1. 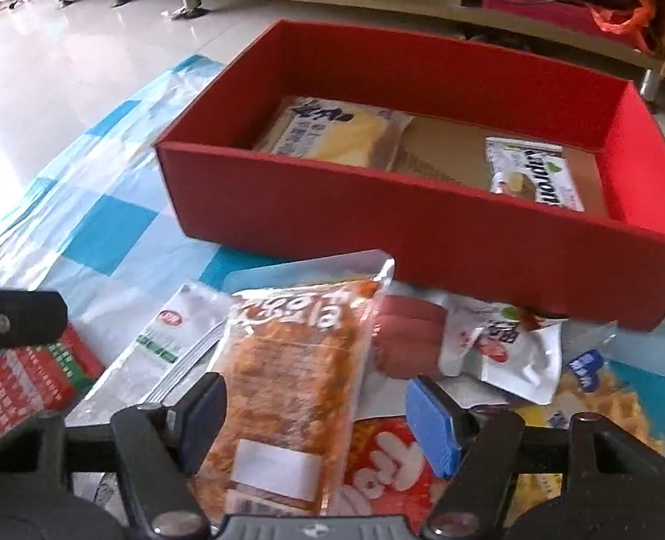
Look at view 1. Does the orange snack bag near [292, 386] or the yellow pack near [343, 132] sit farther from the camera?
The yellow pack is the farther one.
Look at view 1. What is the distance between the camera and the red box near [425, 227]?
0.216m.
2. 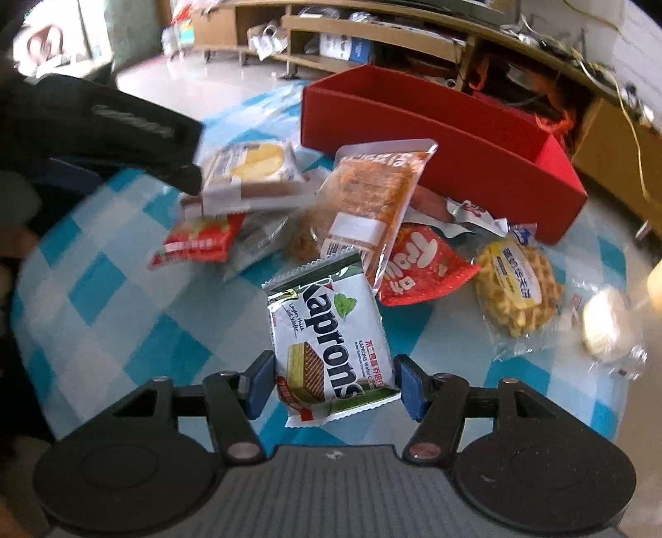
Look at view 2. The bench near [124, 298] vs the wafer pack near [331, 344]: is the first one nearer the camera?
no
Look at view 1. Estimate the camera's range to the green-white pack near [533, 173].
Maybe 0.284m.
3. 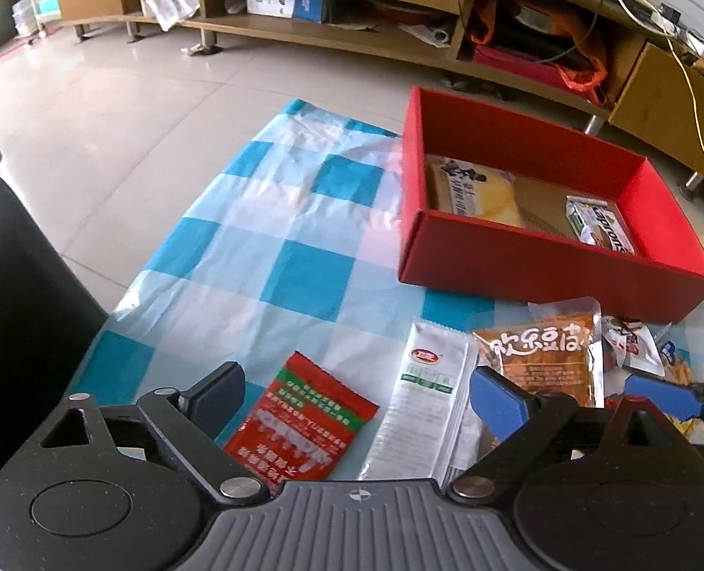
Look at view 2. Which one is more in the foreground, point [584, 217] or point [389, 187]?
Going with point [389, 187].
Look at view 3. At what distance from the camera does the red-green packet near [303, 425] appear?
Around 0.217m.
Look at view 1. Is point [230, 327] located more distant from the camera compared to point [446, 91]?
no
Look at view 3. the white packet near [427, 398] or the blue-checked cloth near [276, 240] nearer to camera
The white packet.
